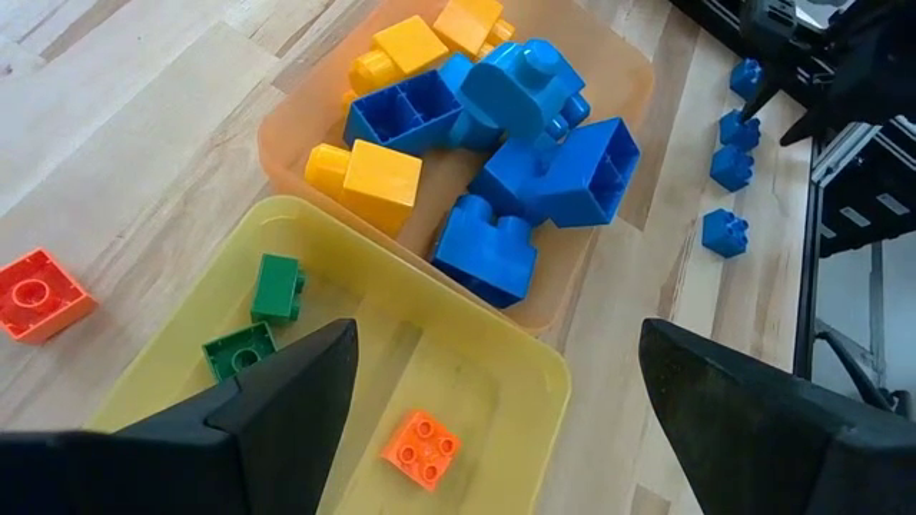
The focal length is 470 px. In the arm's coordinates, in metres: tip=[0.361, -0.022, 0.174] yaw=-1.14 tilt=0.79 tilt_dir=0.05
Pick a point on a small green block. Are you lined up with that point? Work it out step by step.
Small green block: pixel (239, 349)
Spot straight below the gripper: (366, 402)
Offset right in the picture: about -0.071 m
Offset up in the picture: about 0.021 m
Picture right, in the arm's axes = (cos(yaw), sin(yaw)) = (cos(-1.14), sin(-1.14)) = (0.418, -0.909)
Picture up, in the arm's axes = (-sin(yaw), cos(yaw)) = (0.909, 0.418)
Move = offset right * picture right + offset up * picture up = -0.071 * (0.418, -0.909) + 0.021 * (0.909, 0.418) = (-0.011, 0.073) m
Target = tip + move = (0.361, -0.022) + (-0.011, 0.073) = (0.350, 0.051) m
Distance to move = sqrt((-0.011)^2 + 0.073^2) = 0.074 m
Lined up (within 0.02 m)? 0.074 >= 0.02, so no
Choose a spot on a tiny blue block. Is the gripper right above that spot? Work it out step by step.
Tiny blue block: pixel (723, 226)
Spot straight below the gripper: (366, 402)
Offset right in the picture: about 0.294 m
Offset up in the picture: about 0.154 m
Picture right, in the arm's axes = (cos(yaw), sin(yaw)) = (cos(-1.14), sin(-1.14)) = (0.418, -0.909)
Picture up, in the arm's axes = (-sin(yaw), cos(yaw)) = (0.909, 0.418)
Move = offset right * picture right + offset up * picture up = 0.294 * (0.418, -0.909) + 0.154 * (0.909, 0.418) = (0.263, -0.203) m
Target = tip + move = (0.361, -0.022) + (0.263, -0.203) = (0.624, -0.225) m
Distance to move = sqrt(0.263^2 + (-0.203)^2) = 0.332 m
Lined up (within 0.02 m)? 0.332 >= 0.02, so no
